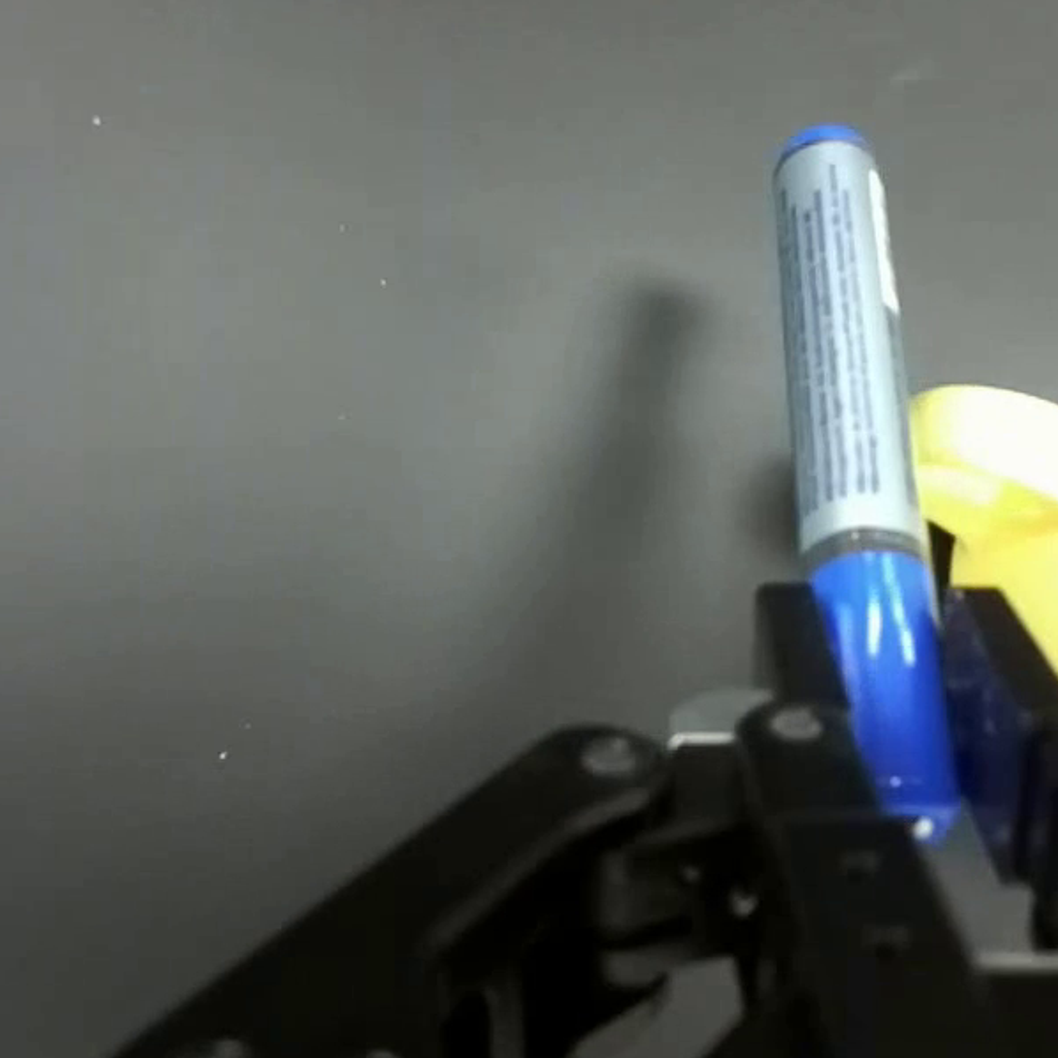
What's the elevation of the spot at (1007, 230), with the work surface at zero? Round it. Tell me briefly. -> Its height is 0 cm.
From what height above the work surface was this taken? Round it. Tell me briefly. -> The camera is at 28 cm.
